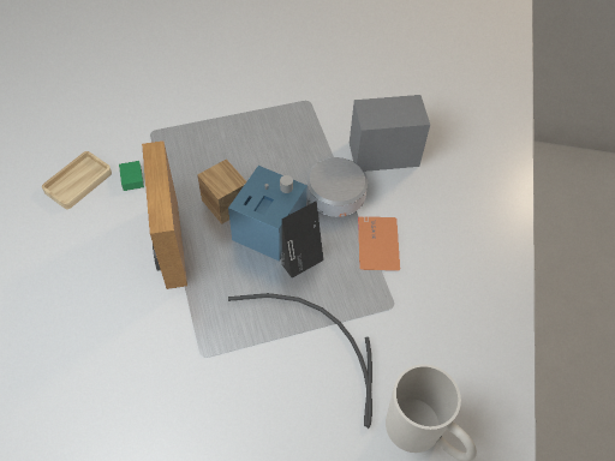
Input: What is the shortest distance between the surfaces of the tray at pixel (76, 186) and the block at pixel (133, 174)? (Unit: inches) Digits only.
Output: 0.5
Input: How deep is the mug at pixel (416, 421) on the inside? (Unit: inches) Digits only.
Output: 3.5
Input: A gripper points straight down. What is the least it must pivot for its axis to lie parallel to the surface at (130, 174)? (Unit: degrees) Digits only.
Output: 90
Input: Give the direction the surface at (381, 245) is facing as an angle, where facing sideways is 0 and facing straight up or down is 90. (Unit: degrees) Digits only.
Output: 90
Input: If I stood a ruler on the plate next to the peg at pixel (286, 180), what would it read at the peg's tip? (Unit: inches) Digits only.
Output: 0.6
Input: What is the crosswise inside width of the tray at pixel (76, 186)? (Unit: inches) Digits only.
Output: 1.8
